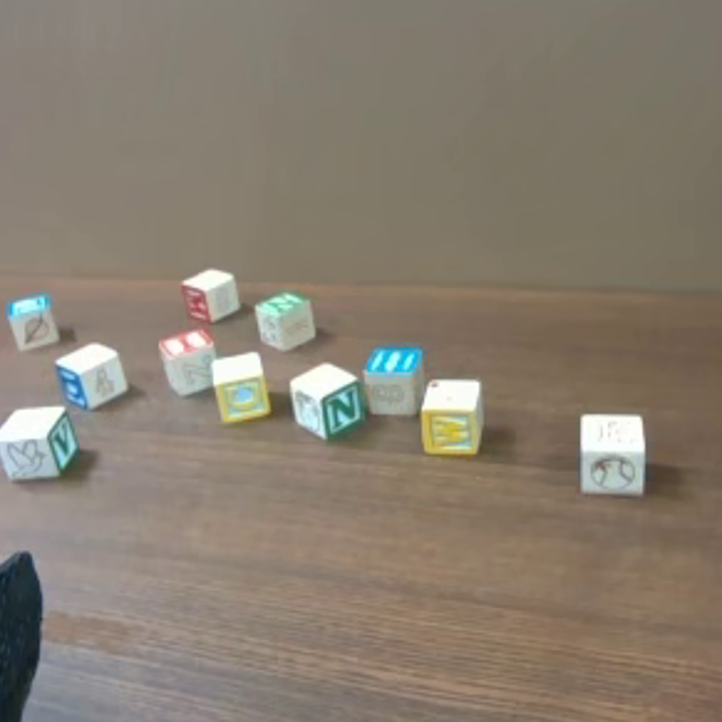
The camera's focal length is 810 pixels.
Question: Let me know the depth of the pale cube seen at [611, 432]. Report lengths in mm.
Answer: I'd say 398 millimetres.

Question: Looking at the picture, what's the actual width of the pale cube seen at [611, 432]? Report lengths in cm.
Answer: I'd put it at 3.0 centimetres.

